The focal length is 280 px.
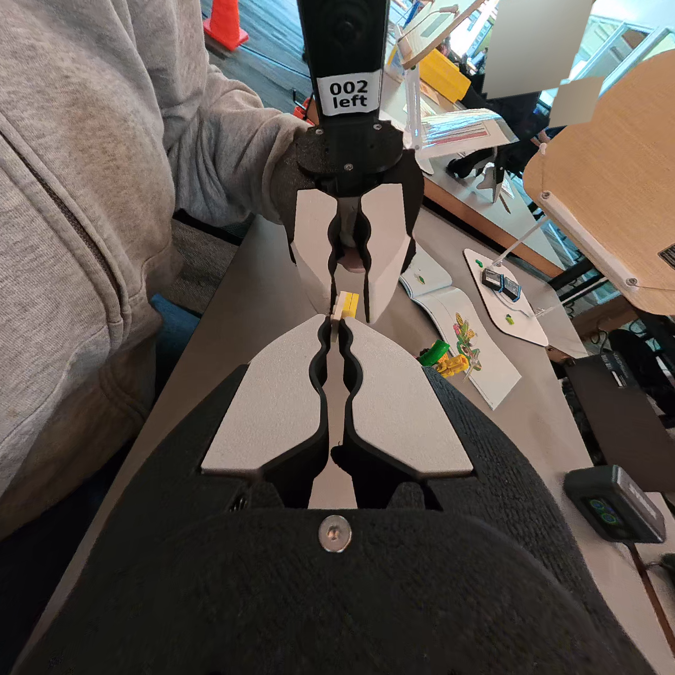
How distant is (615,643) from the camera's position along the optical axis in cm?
4.2

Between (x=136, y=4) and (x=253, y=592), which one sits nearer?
(x=253, y=592)

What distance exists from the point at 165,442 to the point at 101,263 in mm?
117

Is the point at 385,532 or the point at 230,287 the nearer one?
the point at 385,532

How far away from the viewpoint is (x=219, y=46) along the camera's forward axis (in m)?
2.32

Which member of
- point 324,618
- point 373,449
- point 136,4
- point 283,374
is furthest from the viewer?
point 136,4

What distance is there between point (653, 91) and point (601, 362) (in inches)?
17.46

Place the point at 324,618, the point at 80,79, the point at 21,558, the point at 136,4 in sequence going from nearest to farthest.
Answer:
the point at 324,618
the point at 80,79
the point at 136,4
the point at 21,558

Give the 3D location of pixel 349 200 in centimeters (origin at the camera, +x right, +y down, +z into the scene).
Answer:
(0.9, -9.7, 20.0)

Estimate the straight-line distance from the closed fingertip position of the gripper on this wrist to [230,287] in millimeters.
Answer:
183

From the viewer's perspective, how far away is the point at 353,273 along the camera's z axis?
39.3 cm

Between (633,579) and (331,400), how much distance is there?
43.1 cm

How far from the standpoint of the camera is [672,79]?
40.0 centimetres

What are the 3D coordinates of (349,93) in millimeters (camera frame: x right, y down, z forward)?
(8, -154, 179)

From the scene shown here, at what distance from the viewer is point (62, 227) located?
11.8cm

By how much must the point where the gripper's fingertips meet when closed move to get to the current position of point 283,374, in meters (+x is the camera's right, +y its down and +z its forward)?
(-0.017, 0.020, -0.053)

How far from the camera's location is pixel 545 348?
577mm

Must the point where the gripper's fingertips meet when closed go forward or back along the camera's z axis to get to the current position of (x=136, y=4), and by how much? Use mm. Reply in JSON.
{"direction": "forward", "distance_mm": 26}

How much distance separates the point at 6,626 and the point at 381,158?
0.42 meters

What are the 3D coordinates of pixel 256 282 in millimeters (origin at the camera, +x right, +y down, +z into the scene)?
(-87, -60, 305)

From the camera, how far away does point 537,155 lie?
492mm

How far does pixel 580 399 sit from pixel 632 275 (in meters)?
0.26

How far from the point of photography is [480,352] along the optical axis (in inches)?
17.29

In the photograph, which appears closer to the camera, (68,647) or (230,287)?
(68,647)

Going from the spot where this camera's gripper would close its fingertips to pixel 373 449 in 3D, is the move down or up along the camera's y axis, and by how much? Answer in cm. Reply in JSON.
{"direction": "down", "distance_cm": 3.5}

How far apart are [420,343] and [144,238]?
0.32m

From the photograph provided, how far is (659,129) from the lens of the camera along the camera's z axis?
412 mm
